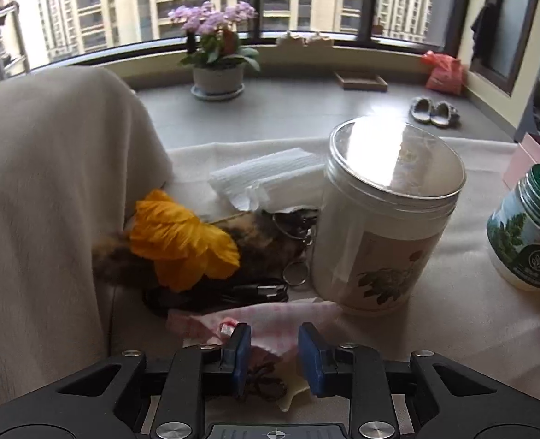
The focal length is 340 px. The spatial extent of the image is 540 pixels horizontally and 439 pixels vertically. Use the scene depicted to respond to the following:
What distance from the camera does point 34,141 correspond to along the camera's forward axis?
0.129 metres

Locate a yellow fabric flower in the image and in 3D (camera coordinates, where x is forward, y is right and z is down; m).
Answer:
(181, 243), at (0.172, -0.045, 0.012)

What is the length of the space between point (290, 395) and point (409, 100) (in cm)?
198.4

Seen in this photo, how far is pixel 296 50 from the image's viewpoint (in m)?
1.867

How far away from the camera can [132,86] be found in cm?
182.8

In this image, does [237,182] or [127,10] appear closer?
[237,182]

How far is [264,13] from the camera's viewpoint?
1810 mm

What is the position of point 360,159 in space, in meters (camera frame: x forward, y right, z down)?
(0.142, 0.038, -0.026)

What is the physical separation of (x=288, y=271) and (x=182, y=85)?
1886 millimetres

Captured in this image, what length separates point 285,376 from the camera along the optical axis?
0.538 feet

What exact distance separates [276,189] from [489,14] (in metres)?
2.281

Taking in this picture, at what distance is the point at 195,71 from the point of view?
5.361 feet

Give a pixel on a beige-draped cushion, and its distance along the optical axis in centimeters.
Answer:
(6, 200), 10.6 centimeters

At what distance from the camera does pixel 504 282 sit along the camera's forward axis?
0.217 meters

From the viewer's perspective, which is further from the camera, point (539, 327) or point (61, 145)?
point (539, 327)

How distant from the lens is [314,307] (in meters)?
0.181

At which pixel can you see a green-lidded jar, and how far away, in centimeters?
(537, 229), 18.6 centimeters

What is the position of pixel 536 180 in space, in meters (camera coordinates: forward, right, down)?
(0.195, 0.192, -0.032)

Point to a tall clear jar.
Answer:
[384,219]

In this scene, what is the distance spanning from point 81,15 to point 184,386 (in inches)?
89.09

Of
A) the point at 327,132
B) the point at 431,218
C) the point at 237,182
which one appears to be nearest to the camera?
the point at 431,218

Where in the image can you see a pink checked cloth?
(255, 319)
